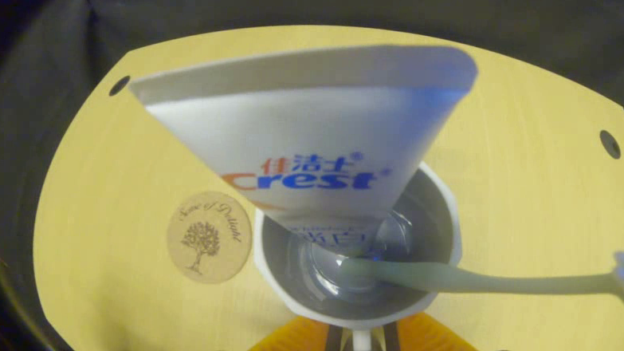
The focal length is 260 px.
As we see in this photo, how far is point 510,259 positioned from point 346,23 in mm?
452

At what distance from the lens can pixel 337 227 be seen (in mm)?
77

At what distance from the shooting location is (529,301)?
0.130m

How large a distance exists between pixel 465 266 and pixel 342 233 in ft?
0.470

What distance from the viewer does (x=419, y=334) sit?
85 millimetres

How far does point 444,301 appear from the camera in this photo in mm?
152

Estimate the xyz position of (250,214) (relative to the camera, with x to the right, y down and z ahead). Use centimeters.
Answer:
(-5.2, 3.7, 20.9)

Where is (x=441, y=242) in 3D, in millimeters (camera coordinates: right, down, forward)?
(48, 29, 85)

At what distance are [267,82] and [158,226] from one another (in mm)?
249

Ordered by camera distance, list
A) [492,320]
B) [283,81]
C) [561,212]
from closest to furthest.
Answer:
[283,81]
[492,320]
[561,212]

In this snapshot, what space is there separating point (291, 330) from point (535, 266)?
20.4 centimetres

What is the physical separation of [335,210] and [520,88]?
1.097ft

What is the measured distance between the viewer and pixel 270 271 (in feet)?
0.285

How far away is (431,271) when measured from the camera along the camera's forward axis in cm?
7.3

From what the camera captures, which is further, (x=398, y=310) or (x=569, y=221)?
(x=569, y=221)

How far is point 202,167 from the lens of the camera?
23.8cm

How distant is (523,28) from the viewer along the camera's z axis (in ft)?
0.768

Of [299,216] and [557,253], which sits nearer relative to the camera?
[299,216]

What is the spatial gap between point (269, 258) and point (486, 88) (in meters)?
0.302

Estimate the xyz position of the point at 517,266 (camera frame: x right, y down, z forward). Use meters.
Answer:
(0.166, 0.086, 0.147)

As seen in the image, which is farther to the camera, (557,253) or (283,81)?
(557,253)

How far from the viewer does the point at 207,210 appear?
0.213 meters

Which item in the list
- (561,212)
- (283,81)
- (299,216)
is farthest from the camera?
(561,212)
